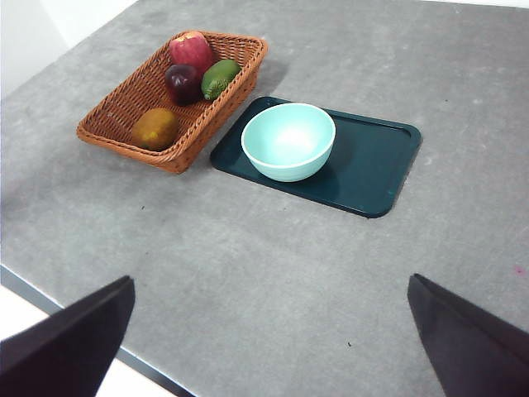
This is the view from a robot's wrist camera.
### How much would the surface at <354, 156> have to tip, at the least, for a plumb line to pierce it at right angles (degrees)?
2

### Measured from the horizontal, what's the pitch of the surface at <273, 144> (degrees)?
50

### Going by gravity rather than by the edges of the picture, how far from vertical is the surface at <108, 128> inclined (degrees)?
20

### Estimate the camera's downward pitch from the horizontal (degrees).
51

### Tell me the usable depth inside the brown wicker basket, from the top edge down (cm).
5.3

